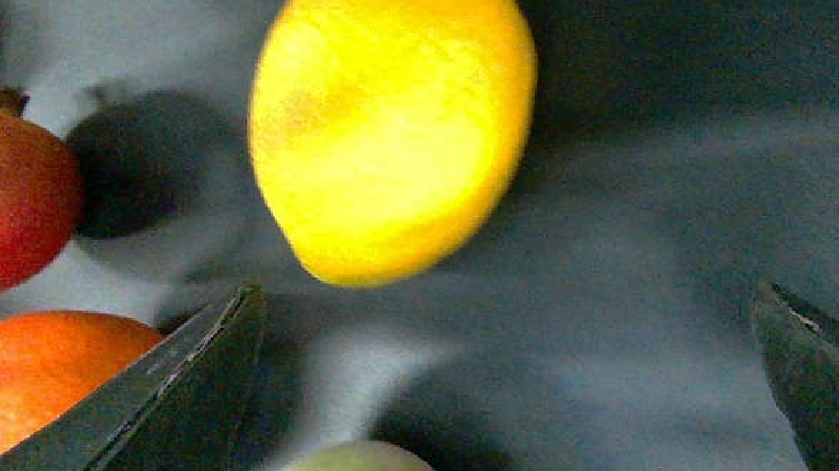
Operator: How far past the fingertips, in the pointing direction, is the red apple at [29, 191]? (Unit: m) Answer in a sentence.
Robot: Along the gripper's pointing direction, the red apple at [29, 191] lies ahead of the fingertips by 0.084 m.
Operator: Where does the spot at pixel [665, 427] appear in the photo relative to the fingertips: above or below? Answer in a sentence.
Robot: In the photo, the spot at pixel [665, 427] is below the fingertips.
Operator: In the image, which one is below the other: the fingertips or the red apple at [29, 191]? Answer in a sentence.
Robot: In the image, the fingertips are below the red apple at [29, 191].
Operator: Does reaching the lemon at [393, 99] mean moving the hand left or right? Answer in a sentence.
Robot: Horizontally, the lemon at [393, 99] is offset from the gripper to the left.
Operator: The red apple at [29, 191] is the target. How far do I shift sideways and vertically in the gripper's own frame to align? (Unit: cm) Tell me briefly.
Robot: The gripper should go 15.1 cm left and 2.9 cm down.
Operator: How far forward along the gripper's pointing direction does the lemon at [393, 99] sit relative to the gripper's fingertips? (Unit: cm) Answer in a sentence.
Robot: In the gripper's forward direction, the gap from the tips to the lemon at [393, 99] measures 3.0 cm.
